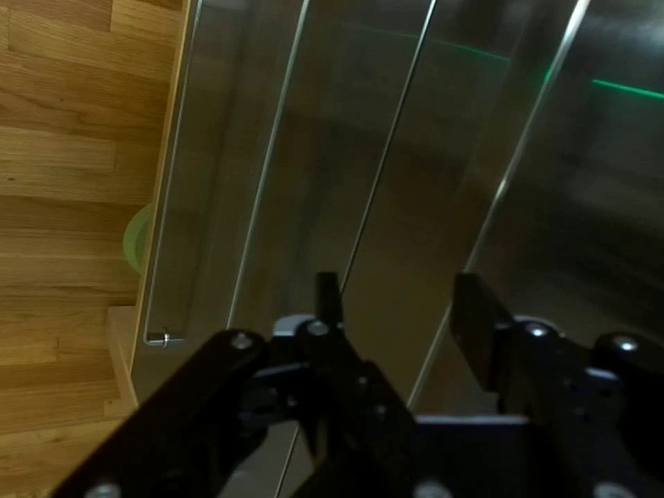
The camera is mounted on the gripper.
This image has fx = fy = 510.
[request] What's the z-distance of the spot at (84,449) from the camera?
[reply] ~110 centimeters
[request] Let me know the depth of the spot at (528,375).
[reply] ~10 centimeters
[request] Tell me whether the spot at (394,64) is closer to the camera than the spot at (106,144). Write 1 for yes and 0 for no.
[reply] 1
[request] If I'm looking through this camera, how far away is the spot at (459,293)?
[reply] ~16 centimeters
[request] distance from camera to the spot at (201,284)?
[reply] ~56 centimeters
[request] Work out how far the spot at (13,122) is from the camera's viewpoint.
[reply] ~77 centimeters
